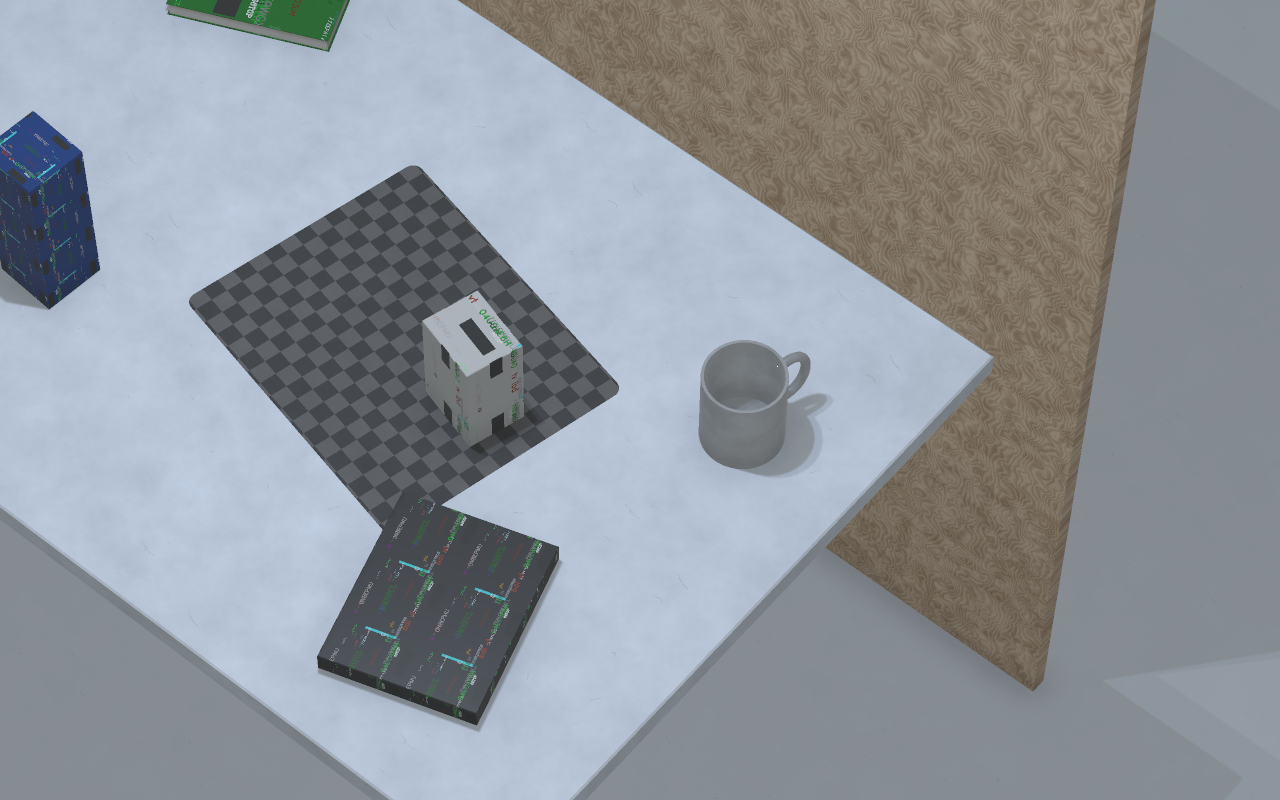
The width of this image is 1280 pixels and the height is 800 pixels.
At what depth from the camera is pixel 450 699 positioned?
422.9 cm

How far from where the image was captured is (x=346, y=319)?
4.491m

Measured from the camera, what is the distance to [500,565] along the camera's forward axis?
4.310 m

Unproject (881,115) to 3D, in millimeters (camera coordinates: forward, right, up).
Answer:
(4649, 245, 289)

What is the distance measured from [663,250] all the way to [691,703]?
871 millimetres

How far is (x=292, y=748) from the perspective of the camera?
5.218m

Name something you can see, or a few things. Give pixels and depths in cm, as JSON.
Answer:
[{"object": "box", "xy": [438, 608], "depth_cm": 428.3}]

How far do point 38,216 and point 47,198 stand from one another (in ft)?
0.068

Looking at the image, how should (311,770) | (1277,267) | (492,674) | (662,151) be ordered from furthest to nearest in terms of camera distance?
(1277,267), (311,770), (662,151), (492,674)

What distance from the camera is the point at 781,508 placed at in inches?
172.26

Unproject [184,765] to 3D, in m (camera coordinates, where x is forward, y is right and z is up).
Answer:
(5.204, -0.517, -0.415)

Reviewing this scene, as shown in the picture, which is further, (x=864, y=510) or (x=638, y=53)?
(x=864, y=510)

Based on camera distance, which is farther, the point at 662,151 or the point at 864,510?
the point at 864,510

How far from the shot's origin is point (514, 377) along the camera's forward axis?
4363 mm

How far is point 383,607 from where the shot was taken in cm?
428.3

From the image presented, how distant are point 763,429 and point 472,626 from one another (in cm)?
33.8

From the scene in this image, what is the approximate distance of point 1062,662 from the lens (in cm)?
529.0

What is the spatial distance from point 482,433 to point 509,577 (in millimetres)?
171
